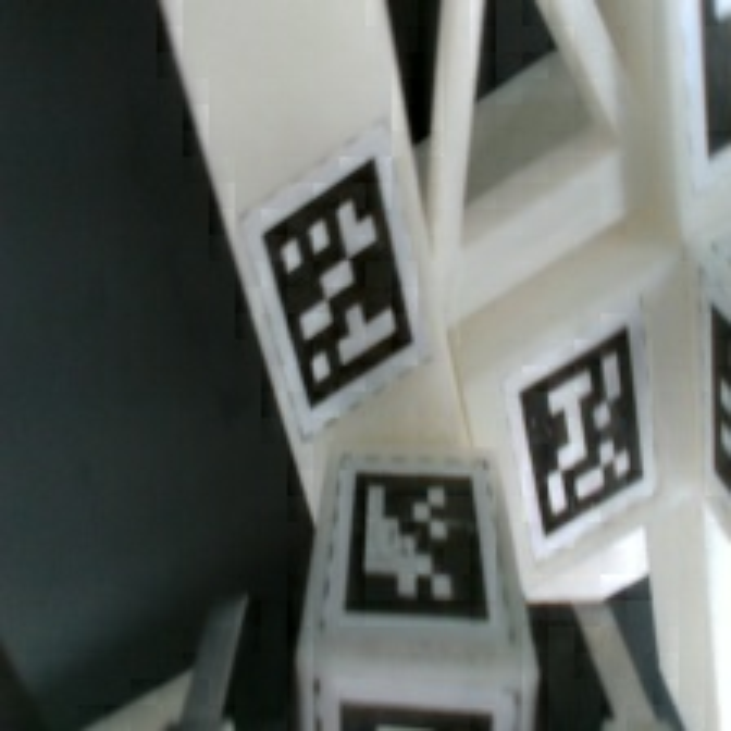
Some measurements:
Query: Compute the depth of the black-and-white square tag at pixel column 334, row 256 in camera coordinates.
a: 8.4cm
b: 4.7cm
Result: a
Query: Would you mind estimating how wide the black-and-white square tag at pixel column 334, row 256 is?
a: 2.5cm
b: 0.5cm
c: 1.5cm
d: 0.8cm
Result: a
